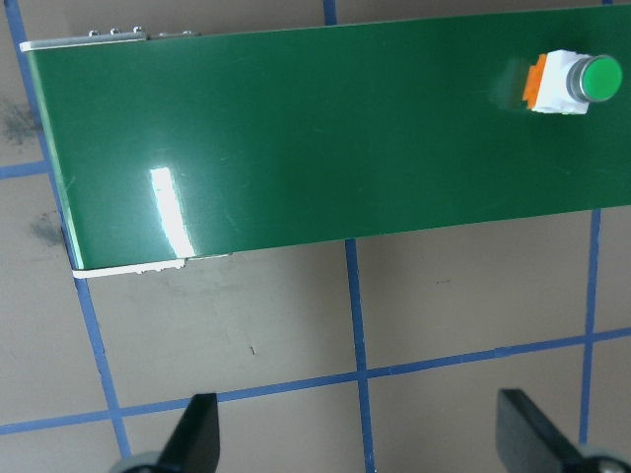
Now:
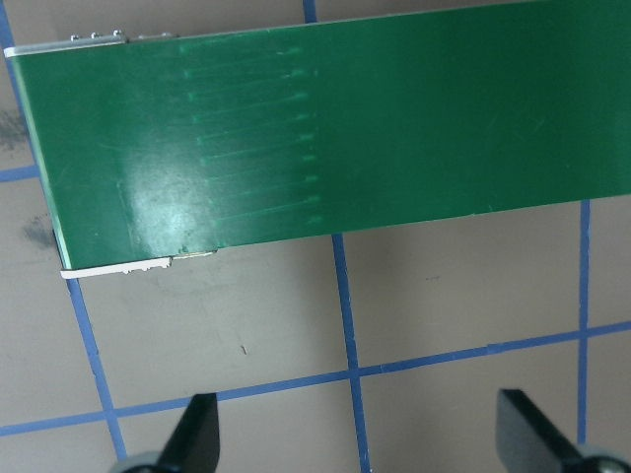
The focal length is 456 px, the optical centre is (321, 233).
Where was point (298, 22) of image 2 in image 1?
[315, 24]
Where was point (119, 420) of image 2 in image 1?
[124, 419]
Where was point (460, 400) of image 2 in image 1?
[466, 403]
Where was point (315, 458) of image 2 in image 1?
[321, 459]
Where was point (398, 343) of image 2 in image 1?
[407, 346]
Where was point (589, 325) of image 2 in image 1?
[595, 330]
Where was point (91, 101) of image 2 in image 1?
[107, 98]
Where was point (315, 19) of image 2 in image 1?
[335, 21]
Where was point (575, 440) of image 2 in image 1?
[576, 441]
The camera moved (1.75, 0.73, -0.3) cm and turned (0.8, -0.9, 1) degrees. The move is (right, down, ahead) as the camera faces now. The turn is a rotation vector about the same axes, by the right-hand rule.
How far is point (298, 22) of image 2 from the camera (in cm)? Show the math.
Match in image 1: (315, 24)
Lens distortion: small
Without the rotation = (315, 24) rotated by (-0.8, 0.9, -1) degrees = (319, 32)
Parallax in x = 319 - 298 = 21 px
Pixels from centre = 319 - 321 = -2 px
Depth = (focal length * move right - pixels from centre * move ahead) / parallax = (456 * 1.75 - (-2) * (-0.3)) / 21 = (798 - 0.6) / 21 = 797.4 / 21 = 38.0 cm
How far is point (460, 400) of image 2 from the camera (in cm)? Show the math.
Match in image 1: (466, 403)
Lens distortion: small
Without the rotation = (466, 403) rotated by (-0.8, 0.9, -1) degrees = (478, 409)
Parallax in x = 478 - 460 = 18 px
Pixels from centre = 478 - 321 = 157 px
Depth = (focal length * move right - pixels from centre * move ahead) / parallax = (456 * 1.75 - 157 * (-0.3)) / 18 = (798 - (-47.1)) / 18 = 845.1 / 18 = 47.0 cm
